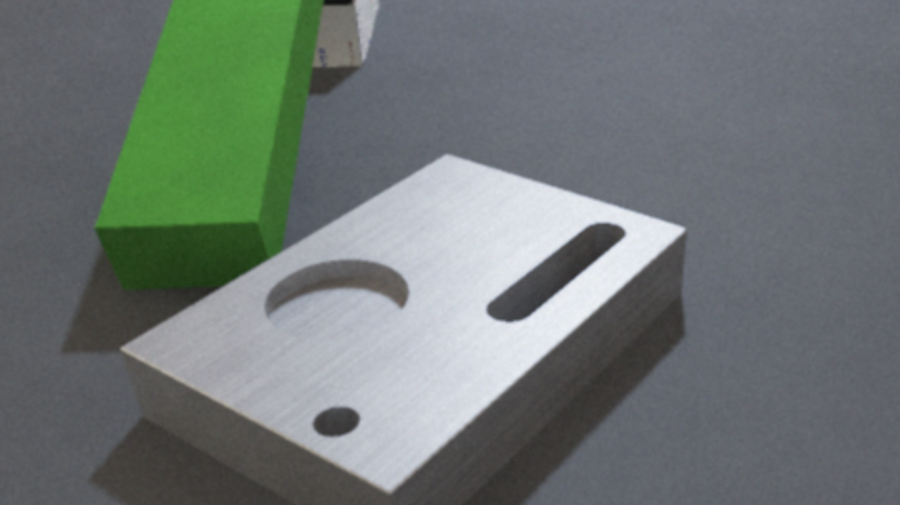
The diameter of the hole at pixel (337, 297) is 4.5 cm.
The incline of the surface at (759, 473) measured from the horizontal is 0°.
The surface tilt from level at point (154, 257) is 76°.
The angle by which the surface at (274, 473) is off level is 90°.
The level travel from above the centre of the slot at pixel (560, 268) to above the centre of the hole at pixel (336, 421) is 9.6 cm.
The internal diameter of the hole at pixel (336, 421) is 1.3 cm.
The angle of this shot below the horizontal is 31°.
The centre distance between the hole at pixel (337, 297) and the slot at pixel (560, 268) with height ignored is 7.1 cm.
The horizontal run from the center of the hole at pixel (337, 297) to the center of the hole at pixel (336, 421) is 6.0 cm.
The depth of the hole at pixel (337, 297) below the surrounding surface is 0.7 cm.
